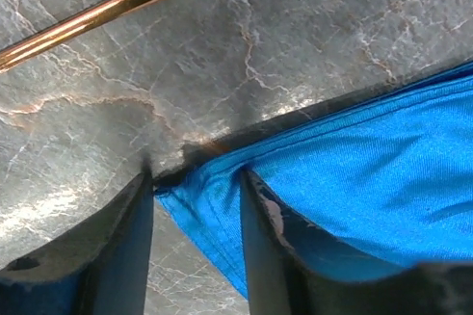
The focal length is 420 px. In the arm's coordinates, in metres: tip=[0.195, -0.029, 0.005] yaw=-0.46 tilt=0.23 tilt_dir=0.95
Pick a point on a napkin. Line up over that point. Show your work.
Napkin: pixel (440, 158)
Spot straight below the gripper: (194, 181)
Offset right in the picture ≈ 0.085 m
Offset up in the picture ≈ 0.010 m
Picture right, in the arm's axes = (cos(yaw), sin(yaw)) = (cos(-0.46), sin(-0.46)) = (0.896, -0.444)
Picture up, in the arm's axes = (-sin(yaw), cos(yaw)) = (0.444, 0.896)
Move = offset right · picture right + offset up · picture up = 0.085 · (0.896, -0.444) + 0.010 · (0.444, 0.896) = (0.081, -0.029) m
New position = tip + move = (0.195, -0.029) + (0.081, -0.029) = (0.276, -0.058) m
Distance to move = √(0.081² + (-0.029)²) = 0.086 m
Lined up before the move (within 0.02 m)? 0.086 ≥ 0.02, so no
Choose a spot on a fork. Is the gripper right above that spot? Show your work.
Fork: pixel (75, 23)
Spot straight below the gripper: (194, 181)
Offset right in the picture ≈ -0.031 m
Offset up in the picture ≈ 0.060 m
Picture right, in the arm's axes = (cos(yaw), sin(yaw)) = (cos(-0.46), sin(-0.46)) = (0.896, -0.444)
Picture up, in the arm's axes = (-sin(yaw), cos(yaw)) = (0.444, 0.896)
Move = offset right · picture right + offset up · picture up = -0.031 · (0.896, -0.444) + 0.060 · (0.444, 0.896) = (-0.001, 0.068) m
New position = tip + move = (0.195, -0.029) + (-0.001, 0.068) = (0.194, 0.039) m
Distance to move = √((-0.001)² + 0.068²) = 0.068 m
Lined up (within 0.02 m)? 0.068 ≥ 0.02, so no
